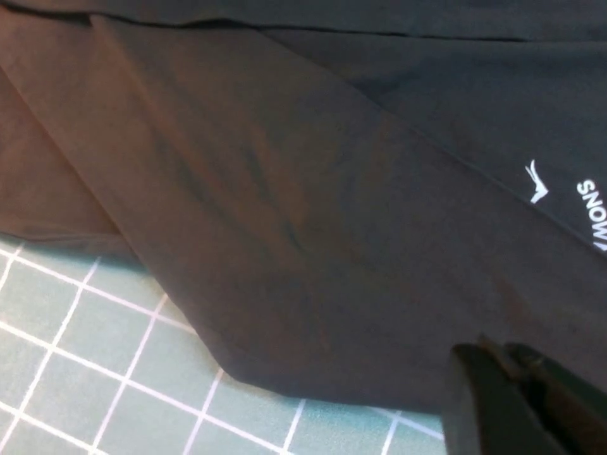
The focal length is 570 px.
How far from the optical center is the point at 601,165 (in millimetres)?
351

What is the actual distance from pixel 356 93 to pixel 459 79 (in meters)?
0.07

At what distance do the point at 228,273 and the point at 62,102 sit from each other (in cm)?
16.8

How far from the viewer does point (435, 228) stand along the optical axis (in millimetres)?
342

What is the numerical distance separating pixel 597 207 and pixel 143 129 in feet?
0.92

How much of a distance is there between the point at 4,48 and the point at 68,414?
10.14 inches

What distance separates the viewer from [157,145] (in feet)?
1.20

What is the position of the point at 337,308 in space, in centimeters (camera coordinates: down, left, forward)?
(4.6, -2.0, 32.6)

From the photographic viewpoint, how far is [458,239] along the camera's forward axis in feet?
1.11

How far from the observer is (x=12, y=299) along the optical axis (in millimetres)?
342

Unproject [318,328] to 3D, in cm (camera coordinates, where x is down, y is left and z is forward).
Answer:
(5.7, -0.9, 32.2)

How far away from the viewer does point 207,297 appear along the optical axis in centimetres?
33.1

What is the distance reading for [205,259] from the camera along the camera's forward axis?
0.34 meters

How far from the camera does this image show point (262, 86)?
37.8cm

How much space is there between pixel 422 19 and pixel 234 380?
26.2 centimetres

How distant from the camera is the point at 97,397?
1.051 ft

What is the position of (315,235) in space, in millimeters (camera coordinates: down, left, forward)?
(5, -7, 342)

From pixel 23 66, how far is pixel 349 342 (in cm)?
29.0
